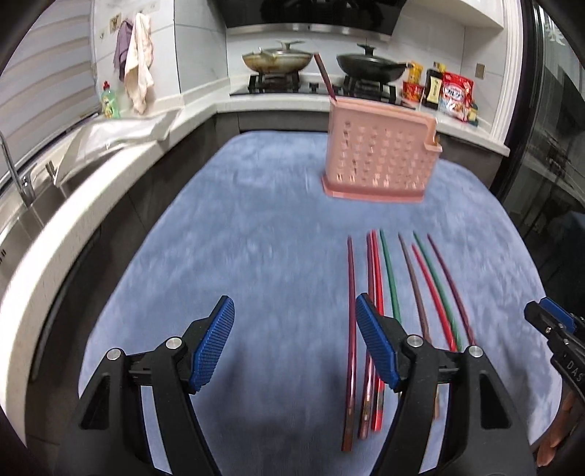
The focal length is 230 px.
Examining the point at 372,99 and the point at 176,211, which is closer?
the point at 176,211

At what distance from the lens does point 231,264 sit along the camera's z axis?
251mm

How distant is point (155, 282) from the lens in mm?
228

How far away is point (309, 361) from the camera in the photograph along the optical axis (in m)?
0.178

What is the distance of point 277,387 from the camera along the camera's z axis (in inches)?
6.34

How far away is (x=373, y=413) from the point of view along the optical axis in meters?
0.140

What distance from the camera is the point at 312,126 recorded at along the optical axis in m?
0.744

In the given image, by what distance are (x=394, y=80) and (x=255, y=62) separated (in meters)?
0.619

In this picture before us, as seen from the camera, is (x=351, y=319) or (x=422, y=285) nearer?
(x=351, y=319)

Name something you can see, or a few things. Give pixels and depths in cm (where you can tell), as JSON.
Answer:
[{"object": "pink slotted utensil holder", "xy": [380, 154], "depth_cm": 29.2}, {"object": "sink", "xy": [47, 200]}, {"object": "blue mat", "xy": [255, 238], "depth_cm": 28.1}]

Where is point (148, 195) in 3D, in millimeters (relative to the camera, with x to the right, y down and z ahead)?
(-330, -97, 431)

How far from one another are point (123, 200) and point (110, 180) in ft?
0.200

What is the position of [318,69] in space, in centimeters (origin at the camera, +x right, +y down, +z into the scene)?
(14.1, -95.7, 101.9)

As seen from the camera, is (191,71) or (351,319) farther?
(191,71)

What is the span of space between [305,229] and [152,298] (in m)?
0.209

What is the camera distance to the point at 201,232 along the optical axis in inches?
11.30

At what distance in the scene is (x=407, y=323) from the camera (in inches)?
7.98

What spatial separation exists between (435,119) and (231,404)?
1.547 feet
